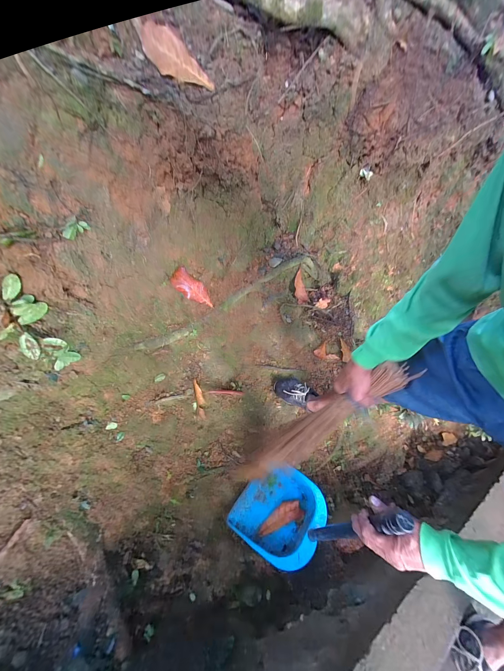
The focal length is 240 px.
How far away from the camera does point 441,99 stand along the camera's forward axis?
1.07m

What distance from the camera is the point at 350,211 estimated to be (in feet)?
4.60

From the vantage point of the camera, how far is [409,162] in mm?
1216

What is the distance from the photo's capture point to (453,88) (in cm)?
106.1

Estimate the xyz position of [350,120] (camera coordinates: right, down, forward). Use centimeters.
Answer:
(45.7, -100.1, 112.3)

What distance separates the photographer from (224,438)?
0.99 metres

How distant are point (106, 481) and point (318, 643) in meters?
0.69

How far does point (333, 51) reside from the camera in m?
0.95

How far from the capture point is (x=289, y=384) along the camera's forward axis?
1.08 m

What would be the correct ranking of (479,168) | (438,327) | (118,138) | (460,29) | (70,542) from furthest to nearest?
(479,168) → (460,29) → (70,542) → (118,138) → (438,327)

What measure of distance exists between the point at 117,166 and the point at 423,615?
136.1 centimetres

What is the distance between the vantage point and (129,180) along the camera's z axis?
2.099ft

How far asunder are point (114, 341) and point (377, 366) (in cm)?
75.0

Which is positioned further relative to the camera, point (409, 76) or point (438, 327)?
point (409, 76)

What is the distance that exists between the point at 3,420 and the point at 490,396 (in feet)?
3.55

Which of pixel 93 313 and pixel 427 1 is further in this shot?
pixel 427 1

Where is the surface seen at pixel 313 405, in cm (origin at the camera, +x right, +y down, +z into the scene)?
(25.8, 29.6, 101.7)

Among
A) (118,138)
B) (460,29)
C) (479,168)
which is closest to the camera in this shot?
(118,138)

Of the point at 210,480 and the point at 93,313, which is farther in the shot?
the point at 210,480

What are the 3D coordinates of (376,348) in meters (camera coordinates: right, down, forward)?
(0.231, 0.024, 0.449)

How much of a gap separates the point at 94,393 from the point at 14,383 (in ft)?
0.65

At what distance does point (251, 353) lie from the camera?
44.41 inches

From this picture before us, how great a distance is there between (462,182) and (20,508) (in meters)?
2.47
